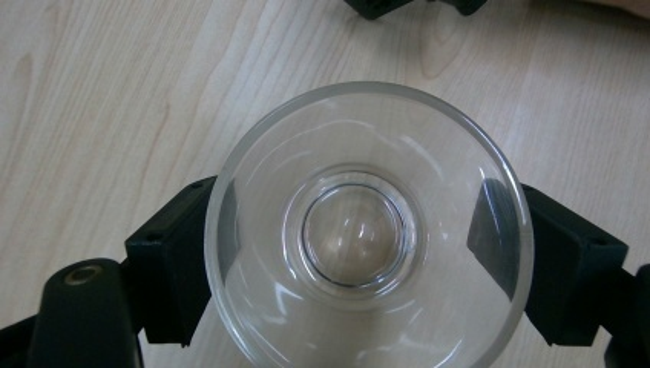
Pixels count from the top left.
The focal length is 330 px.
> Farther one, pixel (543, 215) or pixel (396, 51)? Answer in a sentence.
Pixel (396, 51) is further.
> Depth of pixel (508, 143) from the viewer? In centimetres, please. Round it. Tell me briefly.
Maybe 17 cm.
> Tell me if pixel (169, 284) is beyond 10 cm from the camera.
Nope
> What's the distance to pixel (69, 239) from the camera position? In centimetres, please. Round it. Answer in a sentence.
The depth is 17 cm.
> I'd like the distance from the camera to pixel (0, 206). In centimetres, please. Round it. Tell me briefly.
Approximately 18 cm.
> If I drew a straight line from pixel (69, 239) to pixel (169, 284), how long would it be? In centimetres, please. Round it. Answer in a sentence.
I get 15 cm.
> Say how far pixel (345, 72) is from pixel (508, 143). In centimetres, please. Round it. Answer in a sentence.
The distance is about 9 cm.
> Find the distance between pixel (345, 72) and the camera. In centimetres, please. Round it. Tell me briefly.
Close to 18 cm.
